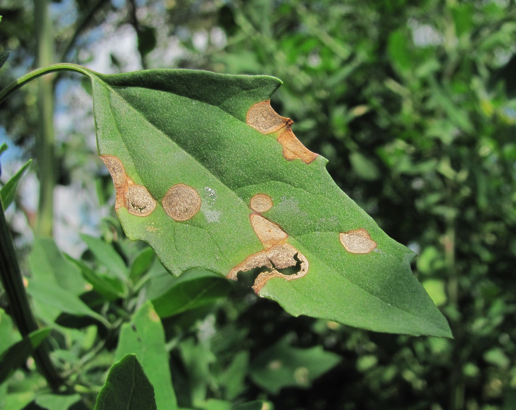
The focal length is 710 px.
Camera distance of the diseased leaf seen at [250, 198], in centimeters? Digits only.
11.0
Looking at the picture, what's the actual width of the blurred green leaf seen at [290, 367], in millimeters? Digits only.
15
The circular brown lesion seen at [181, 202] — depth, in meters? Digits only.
0.108
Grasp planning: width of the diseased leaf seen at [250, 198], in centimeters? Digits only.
2.8
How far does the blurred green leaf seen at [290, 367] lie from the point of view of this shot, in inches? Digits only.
8.4
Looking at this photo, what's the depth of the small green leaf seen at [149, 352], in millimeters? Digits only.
121
